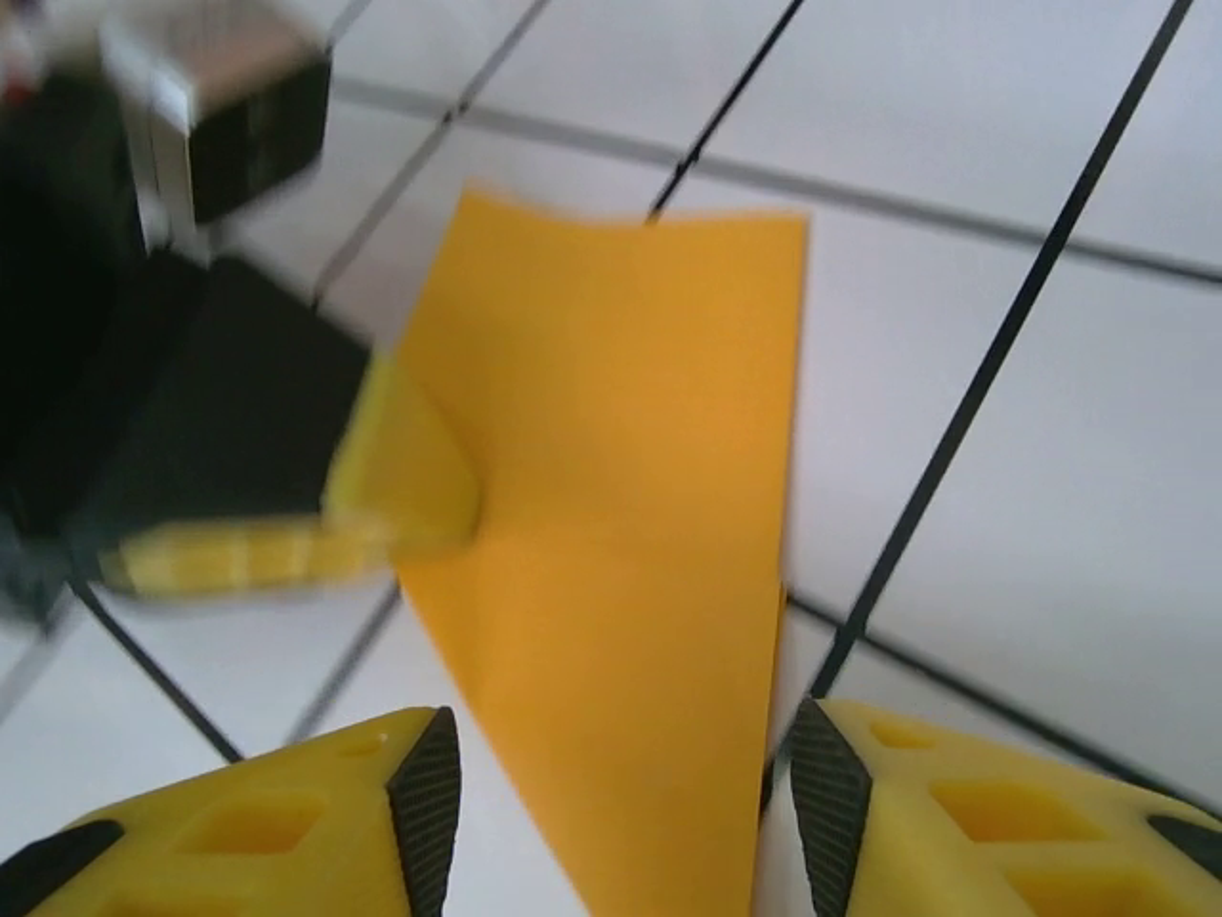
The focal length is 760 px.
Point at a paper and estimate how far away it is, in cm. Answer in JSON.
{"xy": [604, 363], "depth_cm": 19.6}
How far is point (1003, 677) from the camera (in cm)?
13.7
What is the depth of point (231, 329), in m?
0.130
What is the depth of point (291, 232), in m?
0.272
